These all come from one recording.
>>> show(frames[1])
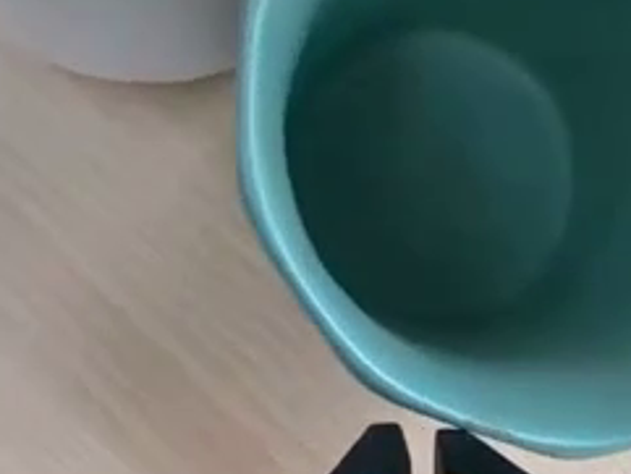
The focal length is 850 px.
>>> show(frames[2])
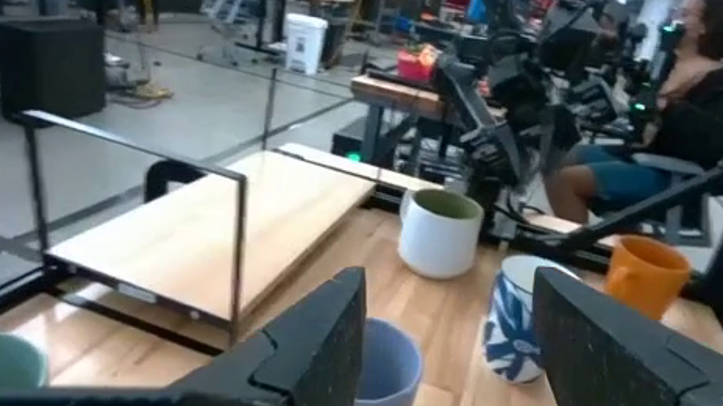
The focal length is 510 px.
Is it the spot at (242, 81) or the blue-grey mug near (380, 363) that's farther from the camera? the spot at (242, 81)
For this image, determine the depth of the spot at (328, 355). 0.072 metres
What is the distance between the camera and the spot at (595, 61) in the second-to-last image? 0.165 metres
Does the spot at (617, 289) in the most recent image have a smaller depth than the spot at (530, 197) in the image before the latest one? no
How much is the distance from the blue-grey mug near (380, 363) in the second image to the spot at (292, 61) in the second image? 5.411 metres
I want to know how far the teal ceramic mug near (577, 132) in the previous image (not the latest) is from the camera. 0.182 metres
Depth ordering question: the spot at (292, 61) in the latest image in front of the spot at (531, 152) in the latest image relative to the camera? no
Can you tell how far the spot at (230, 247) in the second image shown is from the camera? 0.551 metres
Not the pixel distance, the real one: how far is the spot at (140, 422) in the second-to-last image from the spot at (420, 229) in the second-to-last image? 0.078 metres
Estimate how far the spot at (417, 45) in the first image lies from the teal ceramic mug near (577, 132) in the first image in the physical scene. 0.039 metres
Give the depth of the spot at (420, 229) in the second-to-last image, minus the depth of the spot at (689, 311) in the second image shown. -0.480 metres
